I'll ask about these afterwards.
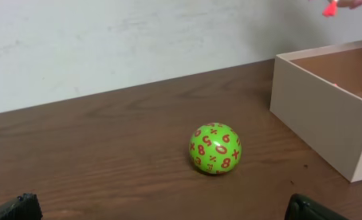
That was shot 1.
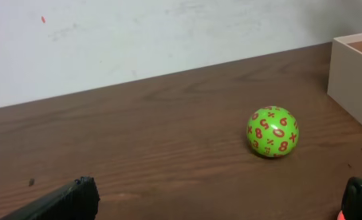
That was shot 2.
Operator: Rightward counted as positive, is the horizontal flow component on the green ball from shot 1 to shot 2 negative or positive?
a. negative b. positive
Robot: b
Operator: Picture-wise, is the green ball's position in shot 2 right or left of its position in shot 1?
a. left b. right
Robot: b
